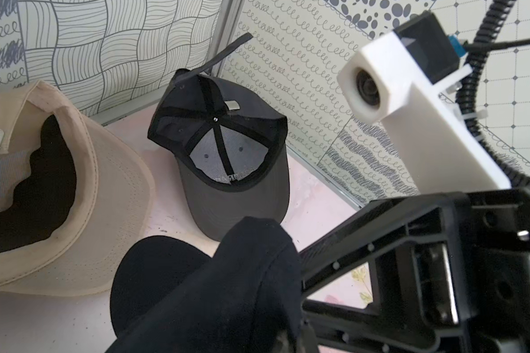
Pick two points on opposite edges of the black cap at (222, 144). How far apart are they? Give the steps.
Actual size ≈ 18.4 cm
Edge pixels: (178, 164), (285, 117)
Apparent size = √((285 - 178)² + (164 - 117)²) = 117 px
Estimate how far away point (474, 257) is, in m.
0.117
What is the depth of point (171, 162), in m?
0.507
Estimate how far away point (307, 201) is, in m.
0.601
